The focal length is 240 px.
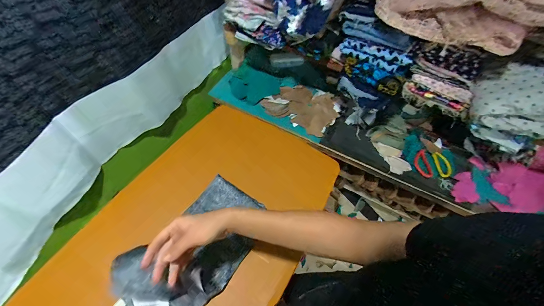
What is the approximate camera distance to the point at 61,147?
64.9 cm

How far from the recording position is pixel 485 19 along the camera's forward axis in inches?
19.71

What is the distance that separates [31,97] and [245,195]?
0.532m

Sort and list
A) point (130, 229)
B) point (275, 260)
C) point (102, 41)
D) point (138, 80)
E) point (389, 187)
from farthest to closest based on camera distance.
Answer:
point (389, 187), point (138, 80), point (130, 229), point (102, 41), point (275, 260)

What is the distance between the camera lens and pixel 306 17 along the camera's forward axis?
68.2 centimetres

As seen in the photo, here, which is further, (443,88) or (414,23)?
(443,88)

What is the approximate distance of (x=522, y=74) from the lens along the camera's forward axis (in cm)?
58.3

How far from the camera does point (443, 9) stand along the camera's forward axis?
1.708 feet

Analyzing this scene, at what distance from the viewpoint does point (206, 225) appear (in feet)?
1.229

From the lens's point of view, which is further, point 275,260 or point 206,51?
point 206,51

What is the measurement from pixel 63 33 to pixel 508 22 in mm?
948

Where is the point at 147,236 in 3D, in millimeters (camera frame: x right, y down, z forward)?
(-374, 251, 733)

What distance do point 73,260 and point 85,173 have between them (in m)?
0.252

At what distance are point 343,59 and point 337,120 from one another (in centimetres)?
27.8

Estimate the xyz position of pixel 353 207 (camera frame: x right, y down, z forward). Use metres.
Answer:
(0.489, 0.326, 1.460)

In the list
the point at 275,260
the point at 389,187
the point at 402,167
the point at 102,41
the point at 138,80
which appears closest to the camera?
the point at 275,260

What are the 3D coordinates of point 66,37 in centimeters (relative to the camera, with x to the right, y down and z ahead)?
(-47.7, -26.9, 56.5)

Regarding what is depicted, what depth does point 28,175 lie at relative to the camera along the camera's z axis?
592mm

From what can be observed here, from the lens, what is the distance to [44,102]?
0.580 meters

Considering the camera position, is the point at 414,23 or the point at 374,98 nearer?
the point at 414,23

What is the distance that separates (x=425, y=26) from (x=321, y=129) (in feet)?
1.561

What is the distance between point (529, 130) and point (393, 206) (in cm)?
67.3

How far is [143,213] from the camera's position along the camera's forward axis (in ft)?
2.431
